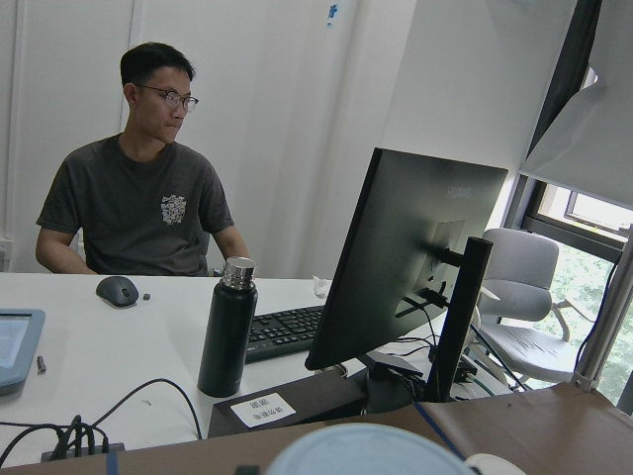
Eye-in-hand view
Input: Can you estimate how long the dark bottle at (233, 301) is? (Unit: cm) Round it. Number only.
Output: 23
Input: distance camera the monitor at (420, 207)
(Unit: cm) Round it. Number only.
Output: 66
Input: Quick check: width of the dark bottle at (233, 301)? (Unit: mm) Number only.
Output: 63
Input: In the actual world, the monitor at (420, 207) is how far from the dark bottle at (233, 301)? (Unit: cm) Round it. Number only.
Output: 31
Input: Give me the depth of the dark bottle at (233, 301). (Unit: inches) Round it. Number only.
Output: 28
